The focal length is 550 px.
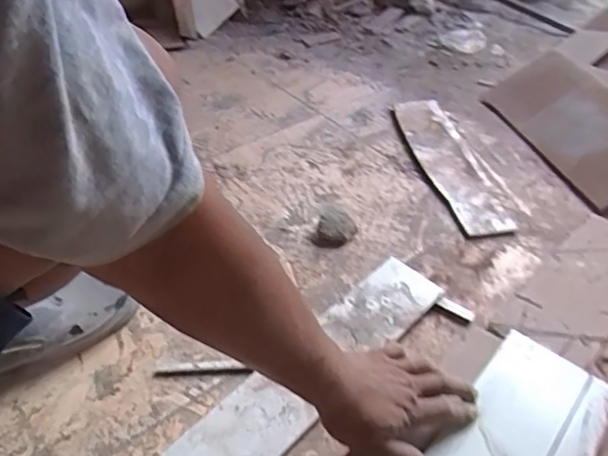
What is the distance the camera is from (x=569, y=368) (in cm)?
57.5

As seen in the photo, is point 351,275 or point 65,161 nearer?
point 65,161

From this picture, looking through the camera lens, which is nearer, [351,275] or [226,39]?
[351,275]

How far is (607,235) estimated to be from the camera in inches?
29.33

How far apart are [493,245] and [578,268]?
154 millimetres

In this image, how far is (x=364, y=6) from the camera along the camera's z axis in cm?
147.7

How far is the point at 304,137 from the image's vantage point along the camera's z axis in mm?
1054

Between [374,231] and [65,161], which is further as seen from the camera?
[374,231]

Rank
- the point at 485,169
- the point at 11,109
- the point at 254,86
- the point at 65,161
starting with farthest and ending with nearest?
the point at 254,86, the point at 485,169, the point at 65,161, the point at 11,109

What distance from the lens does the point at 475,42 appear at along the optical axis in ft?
4.48

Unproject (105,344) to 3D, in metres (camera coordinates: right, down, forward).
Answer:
(-0.243, 0.142, 0.691)

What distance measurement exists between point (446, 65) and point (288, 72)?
1.242 feet

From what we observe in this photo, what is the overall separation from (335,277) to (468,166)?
1.174 ft

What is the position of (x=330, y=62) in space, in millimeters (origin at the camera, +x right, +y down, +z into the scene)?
(62, -386, 1287)

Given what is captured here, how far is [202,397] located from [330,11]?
1.11 m

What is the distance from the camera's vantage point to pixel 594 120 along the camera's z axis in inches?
39.16

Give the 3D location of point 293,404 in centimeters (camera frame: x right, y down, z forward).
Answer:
(-1.1, 19.6, 61.8)

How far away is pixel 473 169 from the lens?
964mm

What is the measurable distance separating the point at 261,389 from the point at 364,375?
0.18 metres

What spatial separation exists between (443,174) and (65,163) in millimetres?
803

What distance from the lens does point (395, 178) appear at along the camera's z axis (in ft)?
3.16

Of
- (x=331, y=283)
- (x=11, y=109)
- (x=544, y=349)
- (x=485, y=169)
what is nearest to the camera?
(x=11, y=109)

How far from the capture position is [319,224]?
2.773 ft
